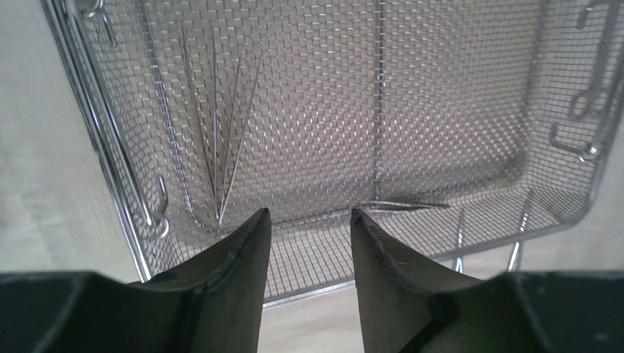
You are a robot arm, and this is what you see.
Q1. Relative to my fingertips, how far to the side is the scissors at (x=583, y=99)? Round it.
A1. right by 0.22 meters

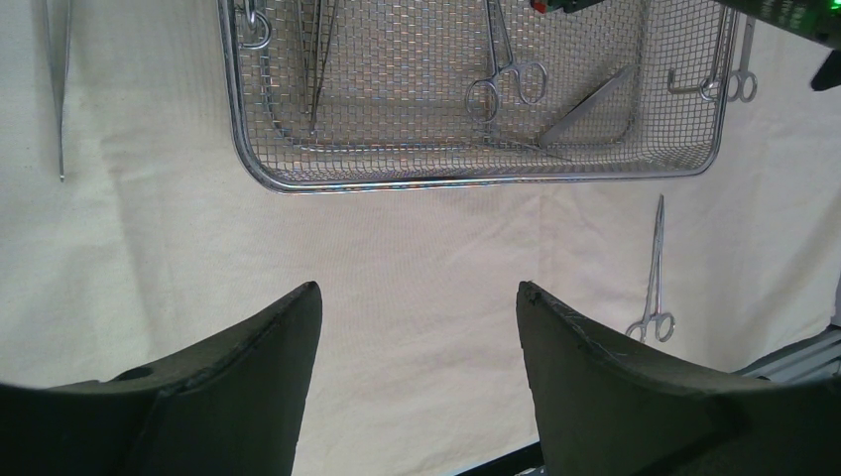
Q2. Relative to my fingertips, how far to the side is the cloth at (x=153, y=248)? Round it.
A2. left by 0.15 meters

